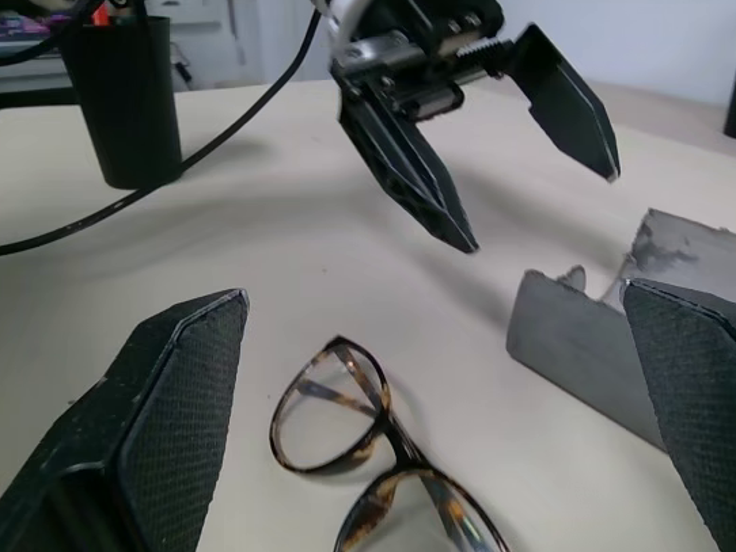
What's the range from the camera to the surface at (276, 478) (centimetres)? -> 17.3
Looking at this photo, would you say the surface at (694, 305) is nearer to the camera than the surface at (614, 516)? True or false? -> true
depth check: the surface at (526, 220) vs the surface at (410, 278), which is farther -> surface at (526, 220)
